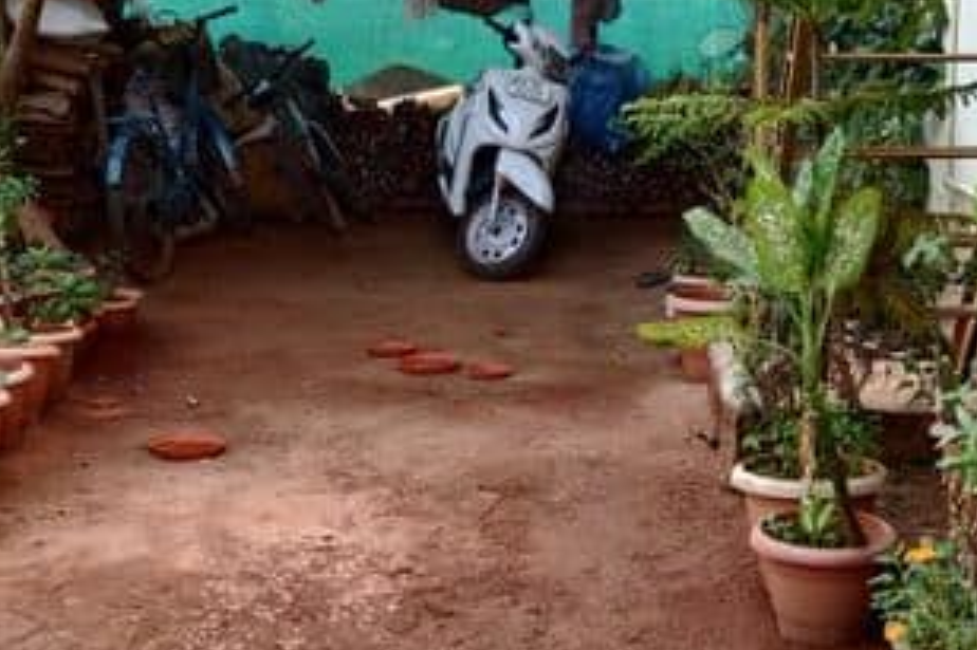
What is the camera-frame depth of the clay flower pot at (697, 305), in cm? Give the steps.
Opposite edges: (708, 276), (685, 378)
True size parallel to the image plane ≈ 39.5 cm
Size in the image = √((708 - 685)² + (378 - 276)²) = 105 px
Focal length ≈ 1810 px
Depth = focal length · true size / size in the image = 1810 · 39.5 / 105 = 680.9 cm
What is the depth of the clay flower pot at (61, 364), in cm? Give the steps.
Opposite edges: (55, 327), (55, 403)
True size parallel to the image plane ≈ 24.9 cm
Size in the image = 403 - 327 = 76 px
Depth = focal length · true size / size in the image = 1810 · 24.9 / 76 = 593.0 cm
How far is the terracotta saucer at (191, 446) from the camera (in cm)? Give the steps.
Opposite edges: (144, 446), (228, 446)
True size parallel to the image plane ≈ 25.6 cm
Size in the image = 228 - 144 = 84 px
Depth = focal length · true size / size in the image = 1810 · 25.6 / 84 = 551.6 cm
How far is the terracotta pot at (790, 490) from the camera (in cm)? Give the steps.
Opposite edges: (728, 486), (888, 485)
True size parallel to the image plane ≈ 36.9 cm
Size in the image = √((888 - 728)² + (486 - 485)²) = 160 px
Depth = focal length · true size / size in the image = 1810 · 36.9 / 160 = 417.4 cm
